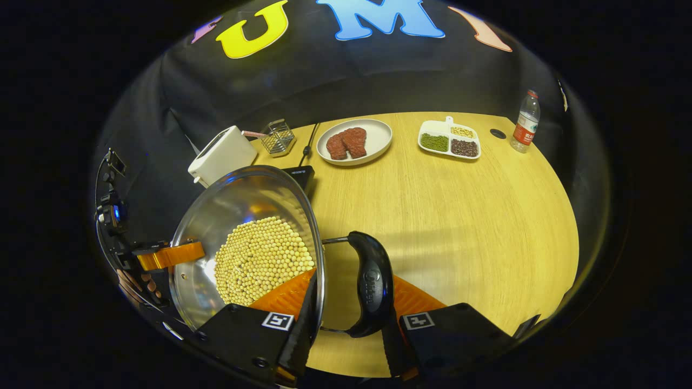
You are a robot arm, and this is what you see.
(1) Checking: how far is the table seen at (459, 216) from my camera right now? I need it in inches.
Solution: ~10.0in
(2) Camera-wise, the point at (436, 188) or the point at (234, 211), which is closer?
Solution: the point at (234, 211)
(3) What depth would a depth sensor at the camera report for the point at (421, 178)? I need it in inches.
Solution: ~13.0in
(4) Can you estimate how far the point at (421, 178) is from the table seen at (459, 216)? I need it in inches.
Solution: ~4.7in
(5) camera distance: the point at (459, 172) less than the point at (437, 287)? Yes or no?
Solution: no
(6) Say which is nearer to the lens: the point at (394, 306) or the point at (335, 186).
Solution: the point at (394, 306)
